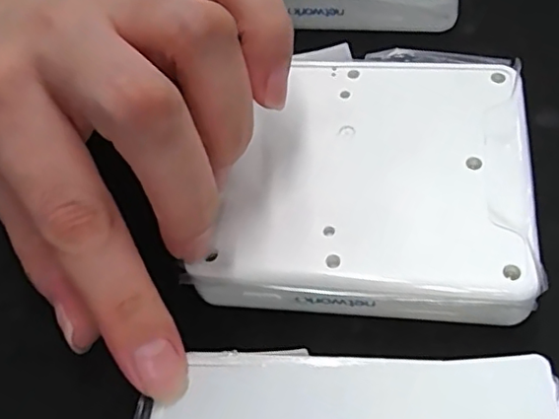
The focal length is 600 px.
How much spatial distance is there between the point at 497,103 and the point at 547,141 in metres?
0.03

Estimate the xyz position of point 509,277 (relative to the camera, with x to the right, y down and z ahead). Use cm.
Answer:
(5.9, 1.7, 15.2)

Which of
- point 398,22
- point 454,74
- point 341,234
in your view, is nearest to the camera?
point 341,234

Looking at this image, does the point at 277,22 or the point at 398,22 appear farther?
the point at 398,22

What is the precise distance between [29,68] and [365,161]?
0.09 meters

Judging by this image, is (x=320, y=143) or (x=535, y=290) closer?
(x=535, y=290)

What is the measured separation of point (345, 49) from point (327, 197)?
0.06 meters

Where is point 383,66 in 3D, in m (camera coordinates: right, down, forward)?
(0.034, -0.048, 0.197)

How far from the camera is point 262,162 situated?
0.593ft

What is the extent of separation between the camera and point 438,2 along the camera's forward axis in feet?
0.70

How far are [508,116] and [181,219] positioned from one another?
0.335 feet

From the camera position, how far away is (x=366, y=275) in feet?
0.52

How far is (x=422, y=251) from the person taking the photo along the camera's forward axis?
16.0 cm

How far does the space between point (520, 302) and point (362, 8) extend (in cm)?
12.7

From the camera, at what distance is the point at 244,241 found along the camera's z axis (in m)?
0.17

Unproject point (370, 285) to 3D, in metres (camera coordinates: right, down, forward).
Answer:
(0.024, 0.020, 0.158)

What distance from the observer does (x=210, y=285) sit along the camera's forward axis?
169 millimetres

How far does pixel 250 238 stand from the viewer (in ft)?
0.55

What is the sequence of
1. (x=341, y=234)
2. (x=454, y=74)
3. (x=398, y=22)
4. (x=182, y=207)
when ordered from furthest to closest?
1. (x=398, y=22)
2. (x=454, y=74)
3. (x=341, y=234)
4. (x=182, y=207)

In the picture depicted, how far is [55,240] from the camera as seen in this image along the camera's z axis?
0.15 meters

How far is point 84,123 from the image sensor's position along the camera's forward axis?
156 mm

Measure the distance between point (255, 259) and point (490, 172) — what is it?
0.07 metres

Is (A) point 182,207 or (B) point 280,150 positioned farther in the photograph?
(B) point 280,150
